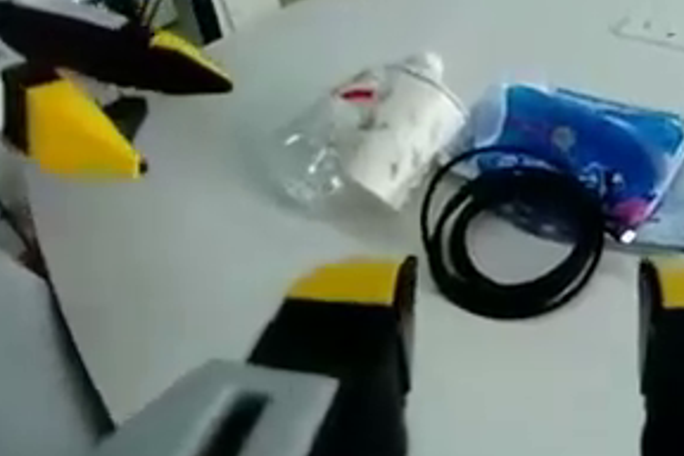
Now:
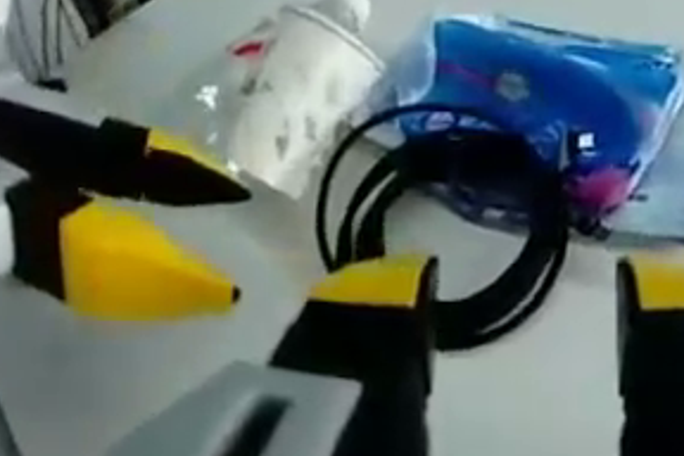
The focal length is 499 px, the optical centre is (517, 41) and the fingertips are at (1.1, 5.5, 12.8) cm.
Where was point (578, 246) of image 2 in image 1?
[611, 250]
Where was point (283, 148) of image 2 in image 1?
[395, 171]
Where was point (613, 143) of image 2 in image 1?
[636, 180]
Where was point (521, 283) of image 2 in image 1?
[570, 273]
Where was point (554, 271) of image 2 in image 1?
[593, 266]
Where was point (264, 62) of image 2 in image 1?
[379, 107]
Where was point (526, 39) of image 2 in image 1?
[574, 103]
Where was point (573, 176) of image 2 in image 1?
[608, 203]
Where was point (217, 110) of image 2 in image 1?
[330, 140]
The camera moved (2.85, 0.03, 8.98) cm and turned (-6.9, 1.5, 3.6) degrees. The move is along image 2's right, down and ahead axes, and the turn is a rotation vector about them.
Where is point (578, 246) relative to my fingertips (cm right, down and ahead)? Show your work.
Same point in image 1: (611, 250)
Lens distortion: too large to triangulate
Depth by eye ≈ 20.6 cm
Right of the camera ≈ 2.7 cm
Down from the camera ≈ 9.0 cm
Offset = (right, down, depth) − fingertips = (2.7, 9.0, 20.6) − (1.1, 5.5, 12.8) = (1.6, 3.5, 7.8) cm
Between the fingers? no
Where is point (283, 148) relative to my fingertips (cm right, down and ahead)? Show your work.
Same point in image 1: (395, 171)
Lens distortion: too large to triangulate
Depth by eye ≈ 20.9 cm
Right of the camera ≈ -10.8 cm
Down from the camera ≈ 4.9 cm
Offset = (right, down, depth) − fingertips = (-10.8, 4.9, 20.9) − (1.1, 5.5, 12.8) = (-11.9, -0.6, 8.1) cm
Between the fingers? no
